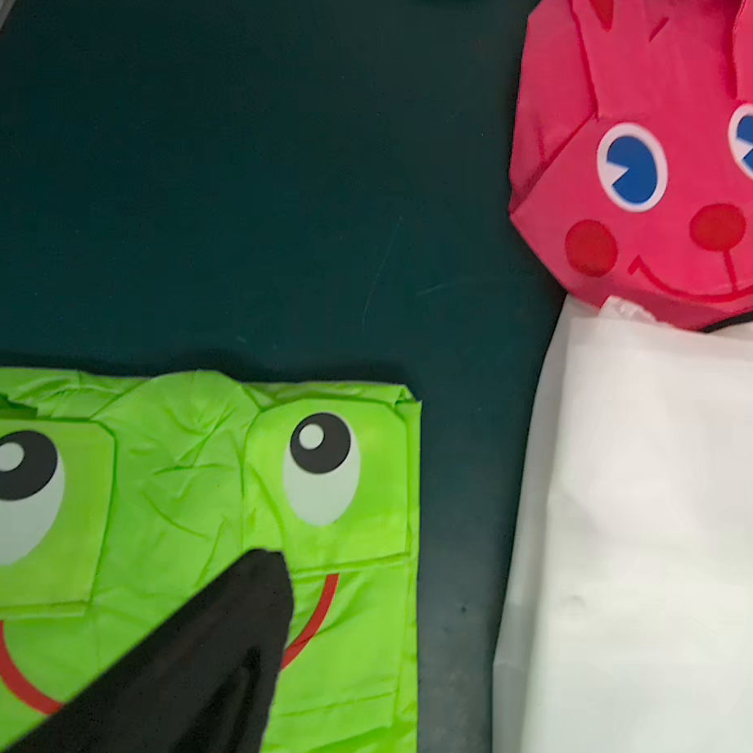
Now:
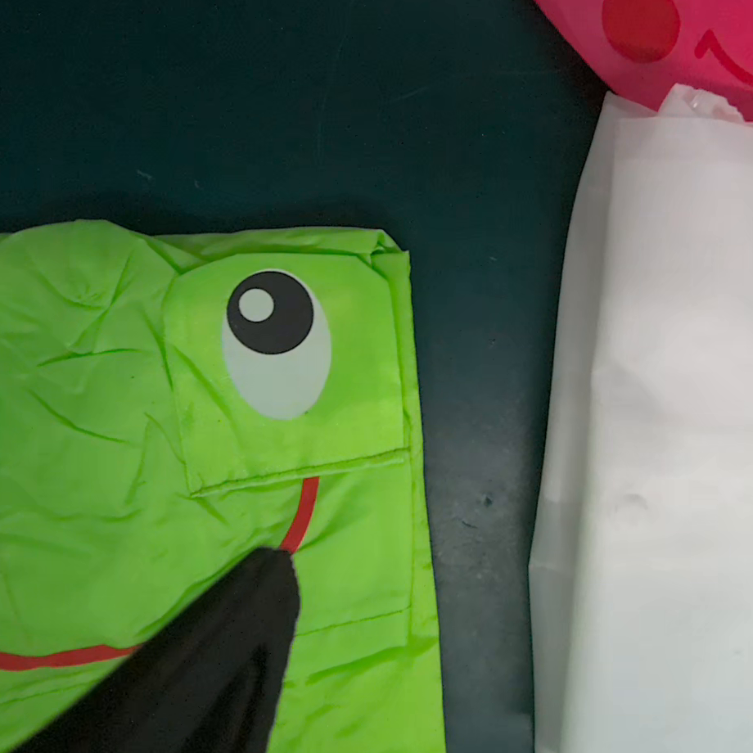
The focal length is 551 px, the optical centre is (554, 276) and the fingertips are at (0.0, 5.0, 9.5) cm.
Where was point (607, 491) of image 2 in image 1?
[555, 590]
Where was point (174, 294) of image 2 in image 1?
[256, 426]
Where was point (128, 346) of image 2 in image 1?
[218, 462]
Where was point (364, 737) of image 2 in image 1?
out of view
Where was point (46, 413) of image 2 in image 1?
[152, 511]
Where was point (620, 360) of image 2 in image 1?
[568, 489]
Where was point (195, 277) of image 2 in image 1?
[272, 414]
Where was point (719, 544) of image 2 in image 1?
[640, 641]
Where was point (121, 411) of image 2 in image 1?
[205, 511]
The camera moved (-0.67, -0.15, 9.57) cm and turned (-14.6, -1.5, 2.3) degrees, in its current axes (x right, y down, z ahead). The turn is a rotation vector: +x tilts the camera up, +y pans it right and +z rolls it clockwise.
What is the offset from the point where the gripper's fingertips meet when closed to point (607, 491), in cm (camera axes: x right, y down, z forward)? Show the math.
In image 1: (555, 590)
Lens distortion: small, but non-square pixels can throw off triangulation
Depth by eye: about 19.7 cm
Right of the camera: about 1.9 cm
Down from the camera: about 7.2 cm
Offset = (right, down, depth) - fingertips = (1.9, 7.2, 19.7) - (0.0, 5.0, 9.5) = (1.9, 2.2, 10.2) cm
If I closed now, would that point be between the fingertips? no
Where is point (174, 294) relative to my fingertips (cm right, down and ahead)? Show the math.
In image 1: (256, 426)
Lens distortion: small
Corrected for the turn = (256, 426) rotated by (14.6, 1.5, -2.3) degrees = (288, 292)
Parallax in x = 288 - 174 = 114 px
Pixels from centre = 288 - 554 = -266 px
Depth = (focal length * move right - pixels from centre * move ahead) / parallax = (551 * (-0.67) - (-266) * 9.57) / 114 = (-369.17 - (-2545.62)) / 114 = 2176.45 / 114 = 19.1 cm
Right of the camera = (x - centre x) * depth / focal length = (174 - 554) * 19.1 / 551 = -13.2 cm
Down from the camera = (y - centre y) * depth / focal length = (294 - 276) * 19.1 / 551 = 0.6 cm
Offset = (right, down, depth) - fingertips = (-13.2, 0.6, 19.1) - (0.0, 5.0, 9.5) = (-13.2, -4.4, 9.6) cm
If I closed now, would that point be between the fingertips? no
